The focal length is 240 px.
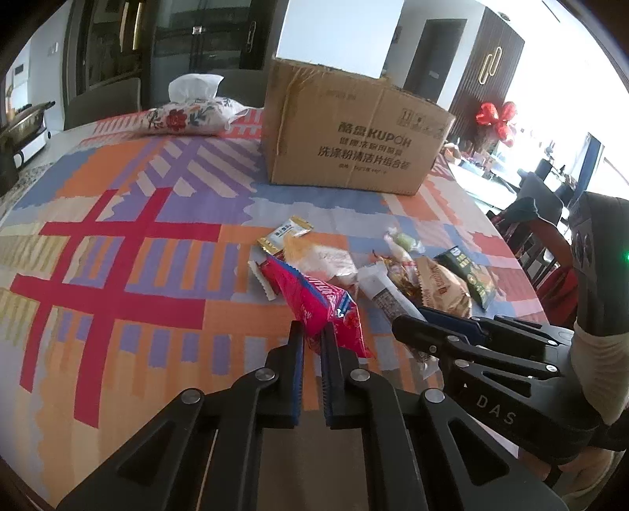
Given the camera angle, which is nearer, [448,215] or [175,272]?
[175,272]

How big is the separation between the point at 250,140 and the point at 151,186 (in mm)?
198

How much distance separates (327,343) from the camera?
10.1cm

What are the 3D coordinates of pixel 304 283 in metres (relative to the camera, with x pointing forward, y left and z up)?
(0.126, 0.004, -0.008)

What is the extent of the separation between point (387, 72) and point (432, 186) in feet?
12.906

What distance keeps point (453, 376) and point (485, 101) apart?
9.579 feet

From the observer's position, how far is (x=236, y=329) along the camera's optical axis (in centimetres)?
16.0

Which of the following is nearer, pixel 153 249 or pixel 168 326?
pixel 168 326

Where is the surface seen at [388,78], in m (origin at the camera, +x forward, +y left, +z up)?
(2.772, -1.193, 2.943)

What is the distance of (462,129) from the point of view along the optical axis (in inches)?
74.98

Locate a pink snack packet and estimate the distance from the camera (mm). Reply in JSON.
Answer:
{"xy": [318, 302], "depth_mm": 121}

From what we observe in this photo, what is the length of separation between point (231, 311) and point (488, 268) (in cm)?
33.1

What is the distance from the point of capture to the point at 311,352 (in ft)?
0.531

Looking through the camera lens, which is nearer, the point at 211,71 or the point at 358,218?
the point at 358,218

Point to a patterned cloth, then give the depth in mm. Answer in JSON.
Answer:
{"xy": [117, 235], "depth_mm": 185}

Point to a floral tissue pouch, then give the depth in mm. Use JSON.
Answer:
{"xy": [193, 114], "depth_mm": 325}

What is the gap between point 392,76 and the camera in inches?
106.38

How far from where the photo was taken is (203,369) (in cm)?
13.6

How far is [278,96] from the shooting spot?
0.678 ft

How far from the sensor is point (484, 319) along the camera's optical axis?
0.137 meters
